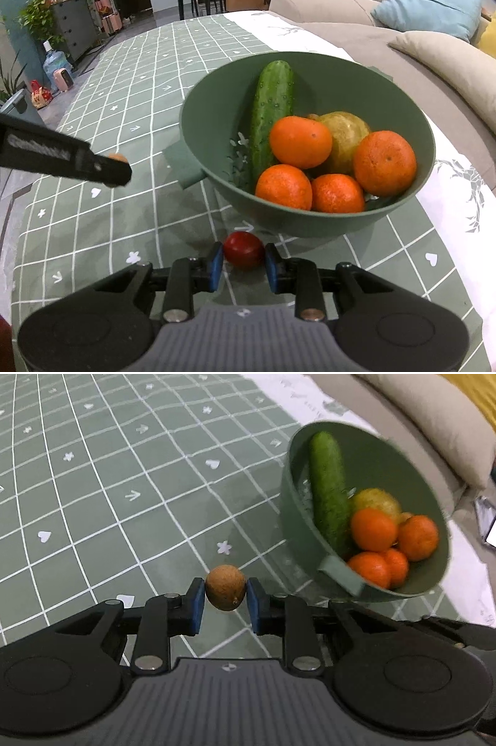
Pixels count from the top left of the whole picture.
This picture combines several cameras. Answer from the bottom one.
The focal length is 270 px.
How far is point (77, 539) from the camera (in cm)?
22.2
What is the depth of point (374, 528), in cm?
20.2
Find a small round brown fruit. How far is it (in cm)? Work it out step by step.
Position in the image: (226, 587)
Opposite edges: (225, 565), (225, 611)
Span in pixels = 611 - 565 = 46 px
True span: about 2.6 cm
Distance = focal length * true span / span in pixels = 270 * 2.6 / 46 = 15.3 cm
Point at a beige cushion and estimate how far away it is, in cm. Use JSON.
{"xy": [429, 413], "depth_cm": 42.8}
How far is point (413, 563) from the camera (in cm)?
23.2
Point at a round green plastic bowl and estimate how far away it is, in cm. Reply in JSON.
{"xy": [299, 503], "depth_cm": 18.6}
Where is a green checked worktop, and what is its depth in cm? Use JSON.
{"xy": [90, 467], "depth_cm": 26.7}
